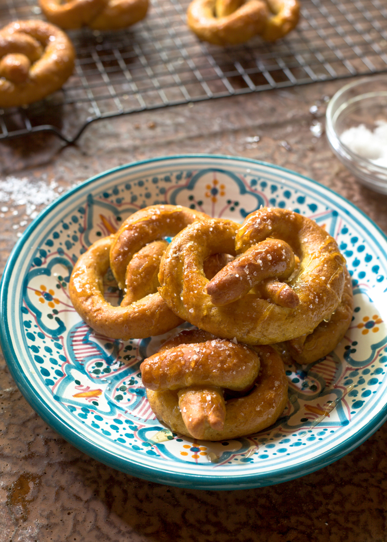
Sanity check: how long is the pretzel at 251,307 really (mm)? ~105 mm.
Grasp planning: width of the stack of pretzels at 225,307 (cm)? ~15.8 cm.
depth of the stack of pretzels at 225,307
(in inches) ~14.1 in.
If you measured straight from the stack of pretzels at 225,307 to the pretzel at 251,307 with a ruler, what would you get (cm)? ~1.4 cm.
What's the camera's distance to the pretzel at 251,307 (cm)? ~35.9 cm.
